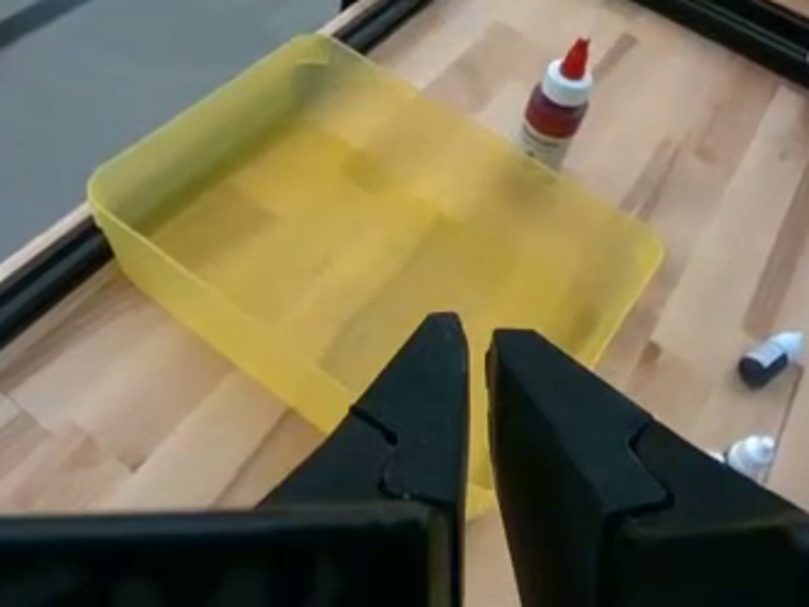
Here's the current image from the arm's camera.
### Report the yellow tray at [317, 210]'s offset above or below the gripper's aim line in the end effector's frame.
10.9 cm down

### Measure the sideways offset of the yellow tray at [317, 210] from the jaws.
7.0 cm left

